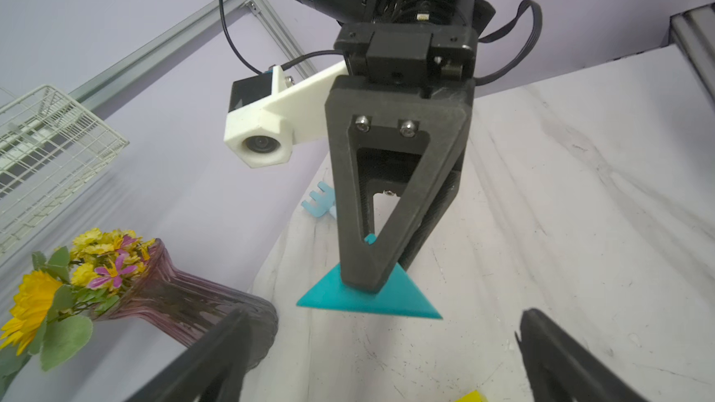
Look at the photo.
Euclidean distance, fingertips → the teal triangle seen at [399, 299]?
12 mm

